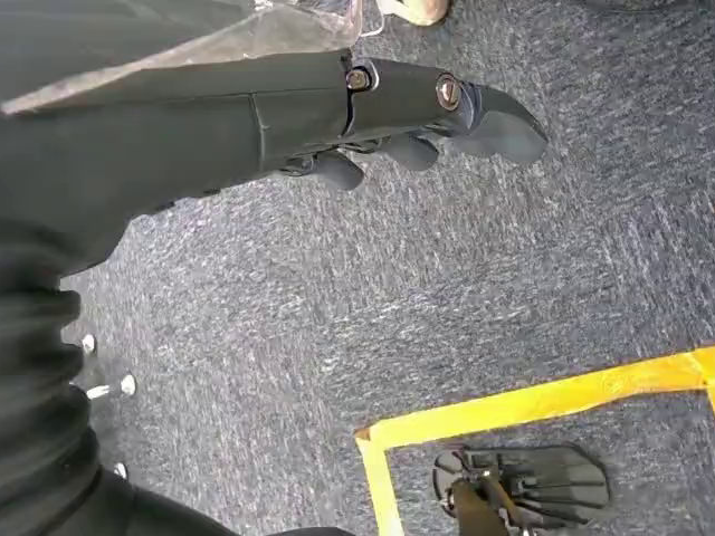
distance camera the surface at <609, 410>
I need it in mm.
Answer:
577
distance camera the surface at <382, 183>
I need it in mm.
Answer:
795
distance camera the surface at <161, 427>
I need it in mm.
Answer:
1137
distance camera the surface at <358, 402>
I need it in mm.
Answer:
807
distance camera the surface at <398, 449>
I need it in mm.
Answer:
757
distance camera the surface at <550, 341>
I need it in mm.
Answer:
626
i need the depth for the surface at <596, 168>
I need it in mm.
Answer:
598
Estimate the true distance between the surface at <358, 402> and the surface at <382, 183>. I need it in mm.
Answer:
364
